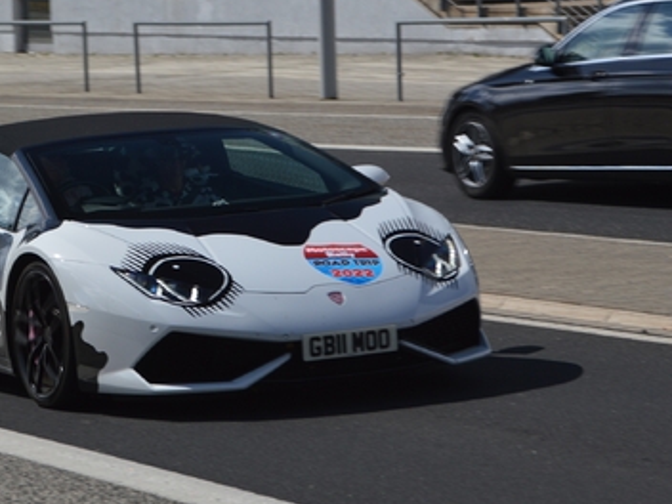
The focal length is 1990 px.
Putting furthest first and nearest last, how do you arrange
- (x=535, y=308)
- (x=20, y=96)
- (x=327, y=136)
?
1. (x=20, y=96)
2. (x=327, y=136)
3. (x=535, y=308)

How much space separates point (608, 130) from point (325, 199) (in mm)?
6453

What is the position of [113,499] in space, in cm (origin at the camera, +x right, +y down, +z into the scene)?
(-75, 84, 671)

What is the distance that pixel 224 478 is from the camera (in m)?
7.01

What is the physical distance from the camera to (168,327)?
25.4 ft

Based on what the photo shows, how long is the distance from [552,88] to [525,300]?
180 inches

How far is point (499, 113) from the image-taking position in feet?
50.7

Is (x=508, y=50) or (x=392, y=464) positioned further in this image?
(x=508, y=50)

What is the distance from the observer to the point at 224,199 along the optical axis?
8.51m

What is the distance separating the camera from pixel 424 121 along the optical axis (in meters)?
22.6

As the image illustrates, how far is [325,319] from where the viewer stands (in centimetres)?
781

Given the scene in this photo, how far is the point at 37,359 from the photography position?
8278mm

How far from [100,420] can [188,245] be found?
0.80 m

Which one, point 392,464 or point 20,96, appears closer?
point 392,464

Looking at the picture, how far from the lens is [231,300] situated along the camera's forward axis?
7776mm

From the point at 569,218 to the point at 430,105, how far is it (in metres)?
9.95

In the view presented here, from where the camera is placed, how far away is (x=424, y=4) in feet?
111

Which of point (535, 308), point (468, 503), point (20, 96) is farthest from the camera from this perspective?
point (20, 96)

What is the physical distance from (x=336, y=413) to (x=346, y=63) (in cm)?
2361

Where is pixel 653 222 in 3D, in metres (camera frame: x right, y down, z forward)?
(2.20, -0.21, 13.89)

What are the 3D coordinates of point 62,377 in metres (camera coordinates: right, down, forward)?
(-1.12, 0.51, 8.07)

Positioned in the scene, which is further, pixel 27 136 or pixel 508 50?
pixel 508 50

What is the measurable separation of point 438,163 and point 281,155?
9607mm
